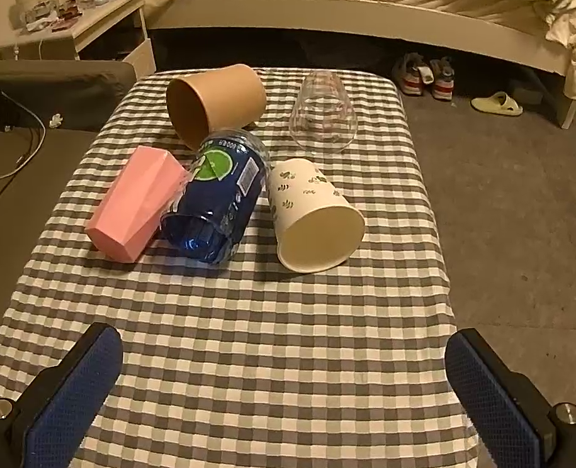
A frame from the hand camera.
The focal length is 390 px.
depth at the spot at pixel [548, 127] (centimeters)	135.7
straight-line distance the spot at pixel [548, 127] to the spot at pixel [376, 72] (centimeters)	80.9
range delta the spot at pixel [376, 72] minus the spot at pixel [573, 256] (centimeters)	62.2
